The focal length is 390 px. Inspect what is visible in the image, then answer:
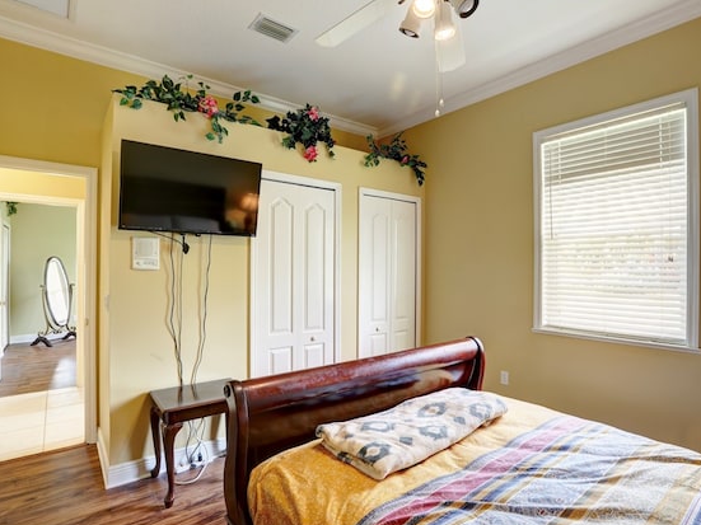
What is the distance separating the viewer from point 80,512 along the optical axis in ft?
7.01

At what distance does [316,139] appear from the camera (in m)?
3.23

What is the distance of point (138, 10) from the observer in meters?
2.44

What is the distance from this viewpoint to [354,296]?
3594mm

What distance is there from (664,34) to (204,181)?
3.17 meters

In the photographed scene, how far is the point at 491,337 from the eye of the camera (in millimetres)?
3472

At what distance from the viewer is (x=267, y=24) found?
2.62 m

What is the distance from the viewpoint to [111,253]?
2411mm

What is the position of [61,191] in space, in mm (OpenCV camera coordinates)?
(-2949, -728, 3911)

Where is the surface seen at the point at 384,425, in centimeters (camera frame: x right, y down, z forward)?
(13, 62, 150)

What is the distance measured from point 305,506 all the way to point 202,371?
5.97 feet

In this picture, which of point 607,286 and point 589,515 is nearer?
point 589,515

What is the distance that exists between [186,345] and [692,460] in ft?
8.78

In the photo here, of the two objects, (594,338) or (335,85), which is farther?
(335,85)

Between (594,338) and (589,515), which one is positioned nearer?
(589,515)

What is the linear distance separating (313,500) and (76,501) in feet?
6.31

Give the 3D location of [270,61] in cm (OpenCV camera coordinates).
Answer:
(-64, -160, 308)

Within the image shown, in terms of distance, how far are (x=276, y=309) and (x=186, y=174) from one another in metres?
1.20

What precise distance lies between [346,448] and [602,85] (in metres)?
3.02

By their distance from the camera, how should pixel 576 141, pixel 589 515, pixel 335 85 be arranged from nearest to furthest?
1. pixel 589 515
2. pixel 576 141
3. pixel 335 85

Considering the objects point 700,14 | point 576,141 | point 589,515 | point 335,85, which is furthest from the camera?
point 335,85

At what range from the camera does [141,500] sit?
7.43 ft

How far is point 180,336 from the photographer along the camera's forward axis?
266 cm
